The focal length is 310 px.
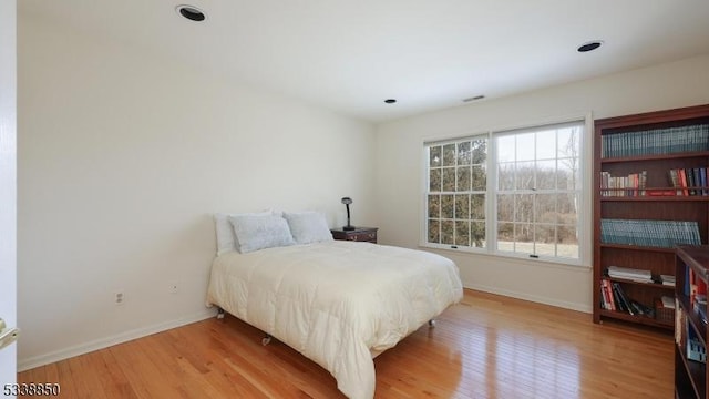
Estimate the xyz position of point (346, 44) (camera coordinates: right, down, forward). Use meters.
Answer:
(-0.07, -1.26, 2.49)

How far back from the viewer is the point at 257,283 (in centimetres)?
242

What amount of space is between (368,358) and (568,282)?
2744 millimetres

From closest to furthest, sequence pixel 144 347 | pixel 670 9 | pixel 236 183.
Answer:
pixel 670 9
pixel 144 347
pixel 236 183

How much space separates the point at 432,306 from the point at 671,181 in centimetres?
243

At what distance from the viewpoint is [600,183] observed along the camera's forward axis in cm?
292

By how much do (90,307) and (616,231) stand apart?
181 inches

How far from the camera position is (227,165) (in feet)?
10.5

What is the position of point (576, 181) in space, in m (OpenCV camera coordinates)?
(2.39, -0.20, 3.30)

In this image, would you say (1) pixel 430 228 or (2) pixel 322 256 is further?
(1) pixel 430 228

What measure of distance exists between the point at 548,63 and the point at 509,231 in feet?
6.19

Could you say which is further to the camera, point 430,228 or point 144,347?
point 430,228

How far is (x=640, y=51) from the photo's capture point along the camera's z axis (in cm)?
256

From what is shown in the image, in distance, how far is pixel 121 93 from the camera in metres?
2.52

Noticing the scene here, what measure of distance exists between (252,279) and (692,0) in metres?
3.56

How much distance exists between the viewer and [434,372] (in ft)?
6.88

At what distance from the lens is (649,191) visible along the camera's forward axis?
272 centimetres

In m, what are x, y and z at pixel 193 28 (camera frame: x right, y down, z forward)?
(-1.20, -1.27, 2.28)

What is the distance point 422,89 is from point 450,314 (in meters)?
2.45

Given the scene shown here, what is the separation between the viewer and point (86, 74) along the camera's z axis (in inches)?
93.0

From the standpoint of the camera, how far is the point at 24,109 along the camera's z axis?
2.10 metres

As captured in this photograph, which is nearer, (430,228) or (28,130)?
(28,130)

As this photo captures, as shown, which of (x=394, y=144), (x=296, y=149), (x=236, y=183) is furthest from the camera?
(x=394, y=144)
